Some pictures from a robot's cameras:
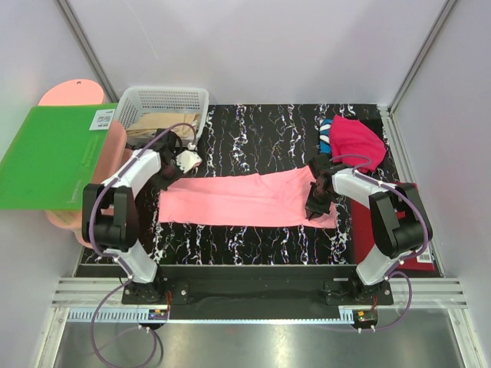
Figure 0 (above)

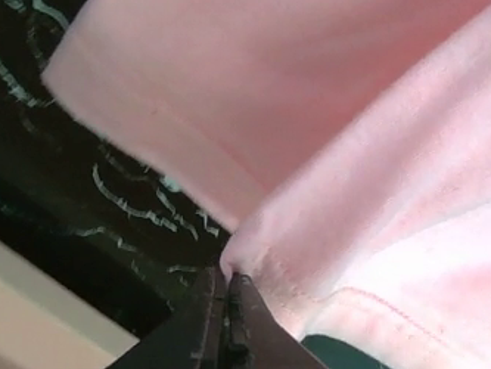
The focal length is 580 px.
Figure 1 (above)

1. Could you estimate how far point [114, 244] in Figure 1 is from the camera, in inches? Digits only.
9.5
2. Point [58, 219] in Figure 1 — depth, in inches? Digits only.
9.4
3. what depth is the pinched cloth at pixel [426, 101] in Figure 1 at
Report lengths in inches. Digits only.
5.2
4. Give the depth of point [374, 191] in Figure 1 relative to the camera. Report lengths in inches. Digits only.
5.4
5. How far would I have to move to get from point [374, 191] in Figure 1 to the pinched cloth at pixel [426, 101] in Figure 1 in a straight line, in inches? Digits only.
0.9
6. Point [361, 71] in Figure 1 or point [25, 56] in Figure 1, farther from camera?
point [25, 56] in Figure 1
